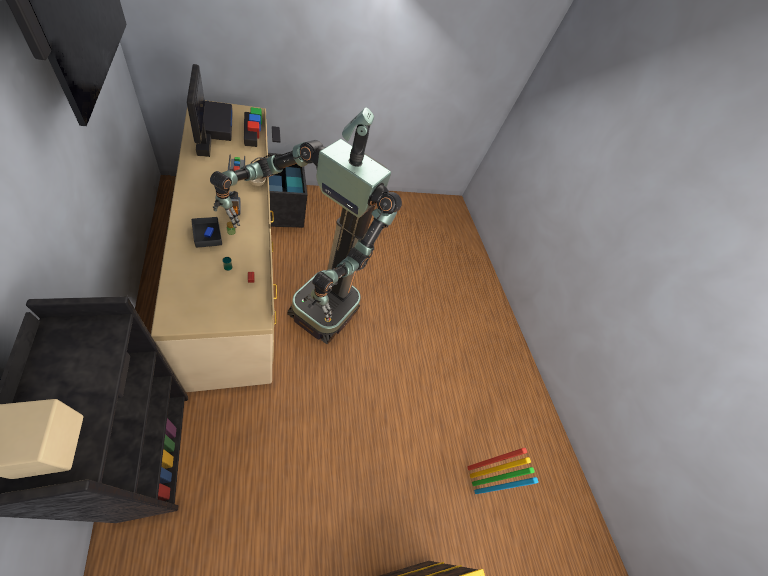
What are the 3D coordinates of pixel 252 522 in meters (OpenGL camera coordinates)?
(-0.763, -1.360, -2.051)

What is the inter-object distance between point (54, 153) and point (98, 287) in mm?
734

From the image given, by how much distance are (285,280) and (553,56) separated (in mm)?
2909

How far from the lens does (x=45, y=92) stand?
5.082 feet

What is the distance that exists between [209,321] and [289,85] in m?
2.100

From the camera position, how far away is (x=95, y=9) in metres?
1.655

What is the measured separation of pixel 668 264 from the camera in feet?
7.002

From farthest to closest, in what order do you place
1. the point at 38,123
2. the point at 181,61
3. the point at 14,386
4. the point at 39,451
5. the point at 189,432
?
the point at 181,61 → the point at 189,432 → the point at 38,123 → the point at 14,386 → the point at 39,451

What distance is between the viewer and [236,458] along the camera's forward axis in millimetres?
2205

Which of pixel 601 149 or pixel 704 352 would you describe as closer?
pixel 704 352

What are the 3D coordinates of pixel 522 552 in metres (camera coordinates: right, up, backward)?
(0.912, -1.741, -2.328)

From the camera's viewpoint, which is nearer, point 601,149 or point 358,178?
point 358,178

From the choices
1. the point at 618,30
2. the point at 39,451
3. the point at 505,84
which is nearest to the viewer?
the point at 39,451

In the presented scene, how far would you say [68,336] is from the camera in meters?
1.284

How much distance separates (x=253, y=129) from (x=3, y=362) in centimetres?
195.9

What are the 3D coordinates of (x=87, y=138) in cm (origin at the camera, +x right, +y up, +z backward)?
(-160.5, 80.9, -191.5)

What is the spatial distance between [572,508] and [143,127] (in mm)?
4396

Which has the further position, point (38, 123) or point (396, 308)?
point (396, 308)

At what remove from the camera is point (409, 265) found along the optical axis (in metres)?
3.466

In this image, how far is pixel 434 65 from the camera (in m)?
2.940

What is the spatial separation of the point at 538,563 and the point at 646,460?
0.972 m

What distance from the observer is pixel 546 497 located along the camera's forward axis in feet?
8.420

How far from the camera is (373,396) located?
2649 mm
